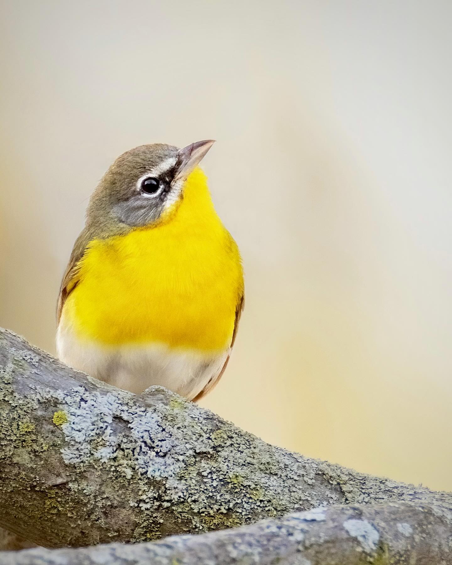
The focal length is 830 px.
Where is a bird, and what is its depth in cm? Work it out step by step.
Position in the image: (153, 277)
Edge pixels: (139, 392), (160, 144)
Span in pixels = sqrt((160 - 139)^2 + (392 - 144)^2) = 249 px
Real span: about 8.8 cm
Distance = focal length * real span / span in pixels = 830 * 8.8 / 249 = 29.3 cm
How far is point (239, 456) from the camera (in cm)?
21.8
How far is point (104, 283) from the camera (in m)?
0.284
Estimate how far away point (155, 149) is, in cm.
30.3
